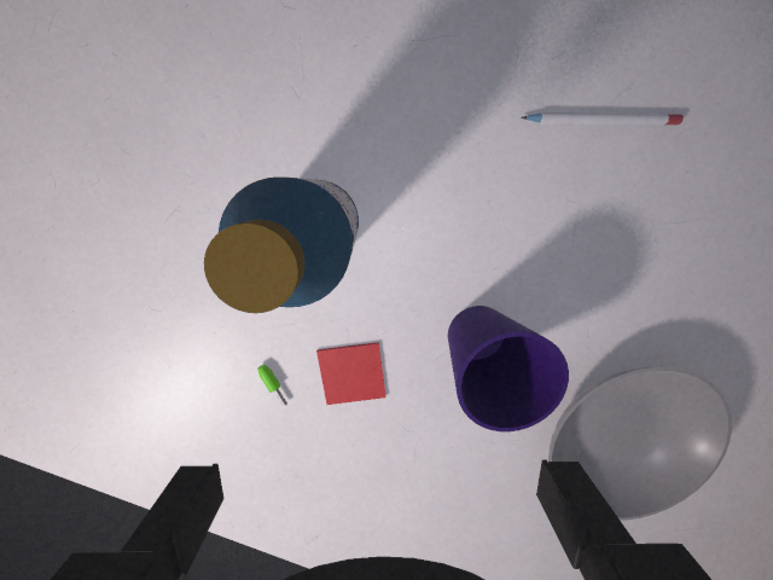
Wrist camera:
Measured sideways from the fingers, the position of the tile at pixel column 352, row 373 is 1.0 inches left.
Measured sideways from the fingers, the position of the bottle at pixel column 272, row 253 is 1.4 inches left.
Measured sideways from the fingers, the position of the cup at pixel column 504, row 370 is 3.8 inches right.
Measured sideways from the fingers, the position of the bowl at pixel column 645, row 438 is 9.8 inches right.
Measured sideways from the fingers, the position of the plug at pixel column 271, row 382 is 3.6 inches left.
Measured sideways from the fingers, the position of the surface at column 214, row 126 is 4.5 inches left.
